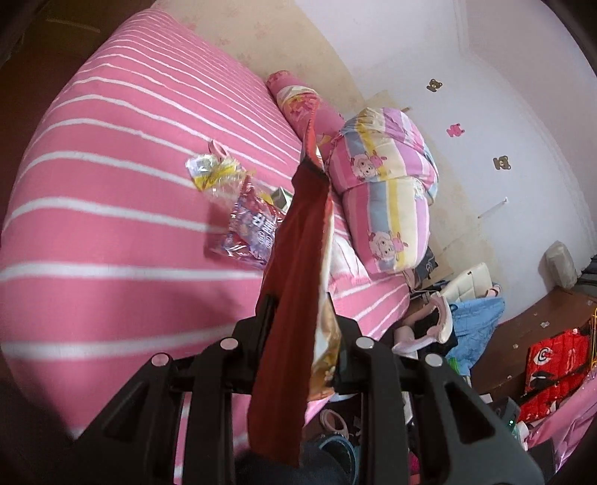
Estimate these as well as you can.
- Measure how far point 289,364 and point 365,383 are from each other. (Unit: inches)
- 1.1 inches.
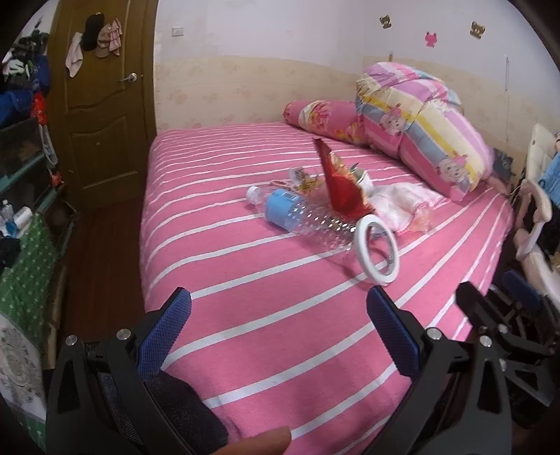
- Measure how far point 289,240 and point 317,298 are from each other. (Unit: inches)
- 4.7 inches.
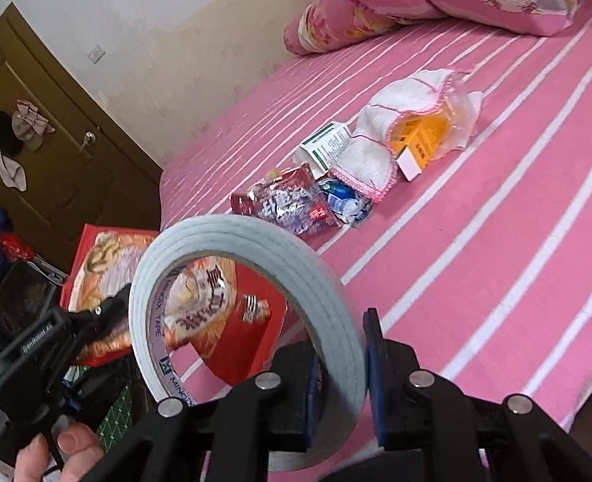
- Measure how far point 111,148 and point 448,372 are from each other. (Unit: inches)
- 71.3 inches.
